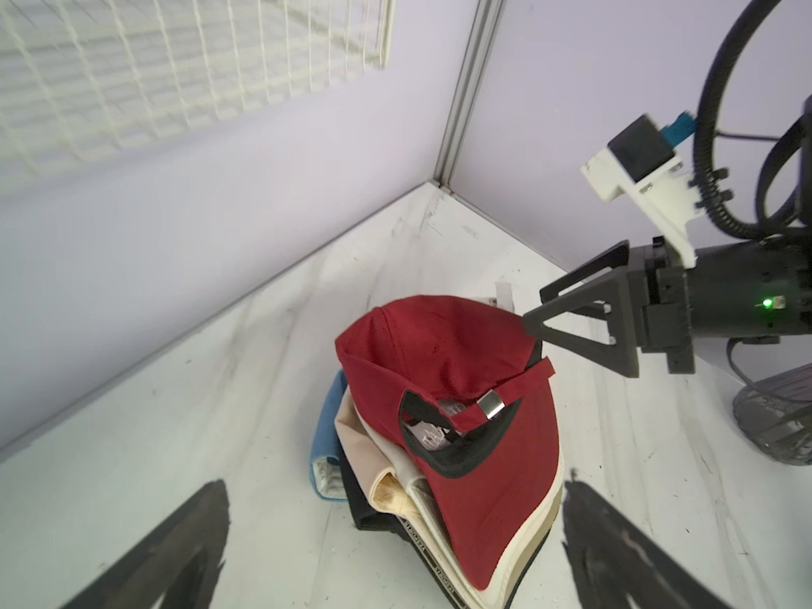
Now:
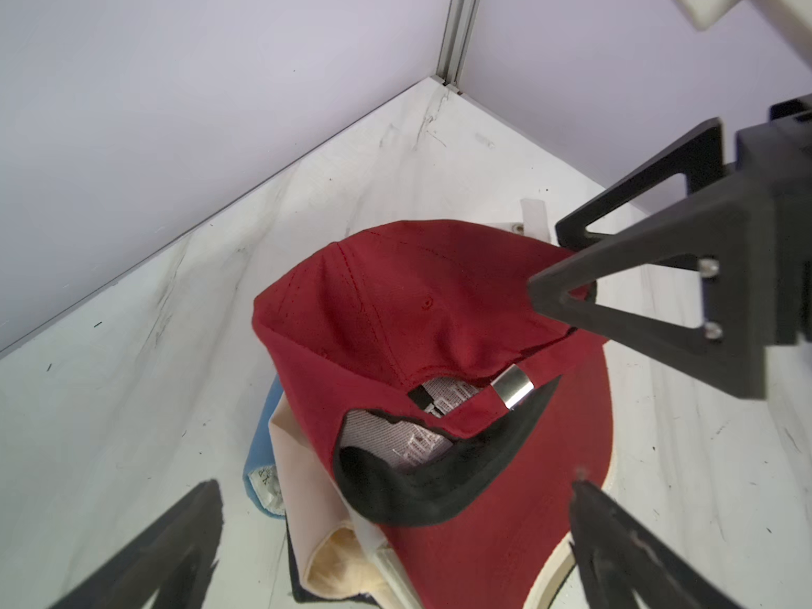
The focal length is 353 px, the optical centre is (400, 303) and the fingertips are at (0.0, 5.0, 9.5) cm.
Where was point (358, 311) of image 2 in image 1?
[391, 351]
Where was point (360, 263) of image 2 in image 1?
[393, 321]
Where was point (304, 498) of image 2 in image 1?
[368, 457]
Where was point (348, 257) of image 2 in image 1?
[386, 316]
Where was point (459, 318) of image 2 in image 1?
[455, 359]
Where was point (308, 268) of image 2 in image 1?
[363, 322]
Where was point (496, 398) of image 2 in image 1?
[480, 411]
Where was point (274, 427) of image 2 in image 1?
[337, 422]
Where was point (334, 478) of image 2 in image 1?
[386, 439]
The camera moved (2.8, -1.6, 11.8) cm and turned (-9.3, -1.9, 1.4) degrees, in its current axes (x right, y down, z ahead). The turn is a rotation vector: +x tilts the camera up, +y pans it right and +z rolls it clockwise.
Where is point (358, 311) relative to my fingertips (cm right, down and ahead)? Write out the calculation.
Match in image 1: (391, 351)
Lens distortion: small
Corrected for the turn = (391, 351) rotated by (9.3, 1.9, -1.4) degrees = (403, 293)
Parallax in x = 403 - 358 = 45 px
Pixels from centre = 403 - 400 = 3 px
Depth = (focal length * move right - pixels from centre * move ahead) / parallax = (353 * 2.8 - 3 * 11.8) / 45 = (988.4 - 35.4) / 45 = 953 / 45 = 21.2 cm
Right of the camera = (x - centre x) * depth / focal length = (358 - 400) * 21.2 / 353 = -2.5 cm
Down from the camera = (y - centre y) * depth / focal length = (311 - 303) * 21.2 / 353 = 0.5 cm
Offset = (right, down, depth) - fingertips = (-2.5, 0.5, 21.2) - (0.0, 5.0, 9.5) = (-2.5, -4.5, 11.7) cm
Is that point where the fingertips would close? no
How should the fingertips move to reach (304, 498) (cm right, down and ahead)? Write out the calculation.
Match in image 1: (368, 457)
Lens distortion: small
Corrected for the turn = (368, 457) rotated by (9.3, 1.9, -1.4) degrees = (384, 393)
Parallax in y = 393 - 498 = -105 px
Pixels from centre = 393 - 303 = 90 px
Depth = (focal length * move down - pixels from centre * move ahead) / parallax = (353 * (-1.6) - 90 * 11.8) / (-105) = (-564.8 - 1062) / (-105) = -1626.8 / (-105) = 15.5 cm
Right of the camera ~ -4.2 cm
Down from the camera ~ 8.1 cm
Offset = (right, down, depth) - fingertips = (-4.2, 8.1, 15.5) - (0.0, 5.0, 9.5) = (-4.2, 3.1, 6.0) cm
Is that point where the fingertips would close? no
